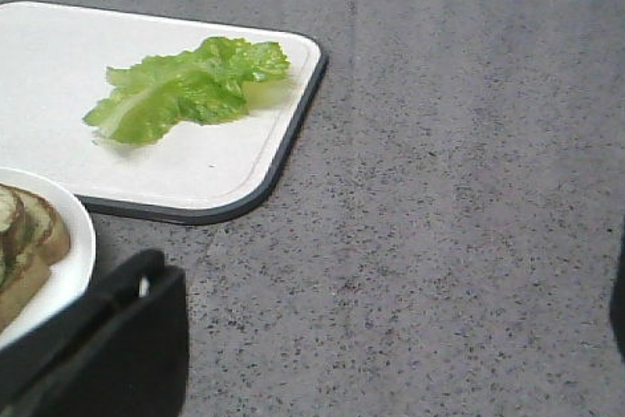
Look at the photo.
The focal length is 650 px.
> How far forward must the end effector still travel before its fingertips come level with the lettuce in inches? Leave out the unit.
14.0
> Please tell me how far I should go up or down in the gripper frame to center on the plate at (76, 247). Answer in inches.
down 4.7
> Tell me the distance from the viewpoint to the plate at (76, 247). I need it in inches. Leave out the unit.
13.8
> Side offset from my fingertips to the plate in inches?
left 6.6
